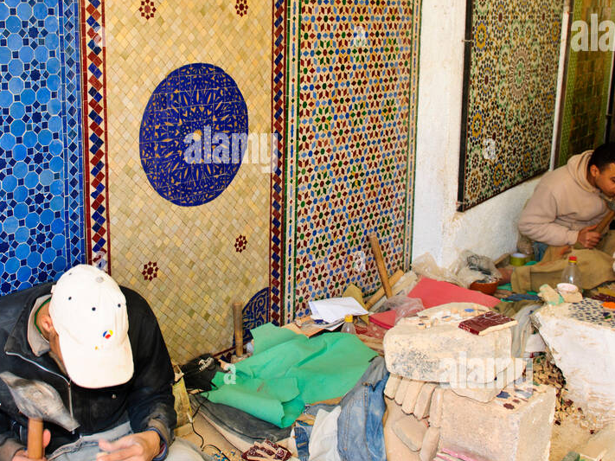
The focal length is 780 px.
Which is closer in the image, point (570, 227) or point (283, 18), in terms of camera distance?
point (283, 18)

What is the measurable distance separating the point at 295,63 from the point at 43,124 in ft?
5.31

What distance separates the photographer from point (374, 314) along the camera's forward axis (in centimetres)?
473

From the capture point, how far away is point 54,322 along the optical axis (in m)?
2.50

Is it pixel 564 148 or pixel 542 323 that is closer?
pixel 542 323

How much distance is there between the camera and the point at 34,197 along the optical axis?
9.58ft

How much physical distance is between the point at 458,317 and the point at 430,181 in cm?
234

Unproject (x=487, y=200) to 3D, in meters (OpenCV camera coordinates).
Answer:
(1.34, -0.23, 6.04)

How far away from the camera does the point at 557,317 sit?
3853mm

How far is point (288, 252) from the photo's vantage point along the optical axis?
4.32m

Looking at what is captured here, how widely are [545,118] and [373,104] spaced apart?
2.64 metres

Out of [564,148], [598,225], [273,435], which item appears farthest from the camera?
[564,148]

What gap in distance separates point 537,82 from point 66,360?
516cm

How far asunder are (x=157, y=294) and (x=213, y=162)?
2.23 ft

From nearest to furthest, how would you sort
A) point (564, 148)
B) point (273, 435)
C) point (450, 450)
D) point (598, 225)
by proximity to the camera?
point (450, 450)
point (273, 435)
point (598, 225)
point (564, 148)

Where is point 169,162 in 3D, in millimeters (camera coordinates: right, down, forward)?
(-621, -306, 3452)

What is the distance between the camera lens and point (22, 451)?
2.56m

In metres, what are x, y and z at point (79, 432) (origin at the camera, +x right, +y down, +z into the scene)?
(-0.82, 0.72, 2.78)

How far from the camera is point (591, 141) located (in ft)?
26.9

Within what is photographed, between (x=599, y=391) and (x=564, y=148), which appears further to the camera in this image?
(x=564, y=148)

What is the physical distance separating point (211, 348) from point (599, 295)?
258 centimetres

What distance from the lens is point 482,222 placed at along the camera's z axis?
19.9ft

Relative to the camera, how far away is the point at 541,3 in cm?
633
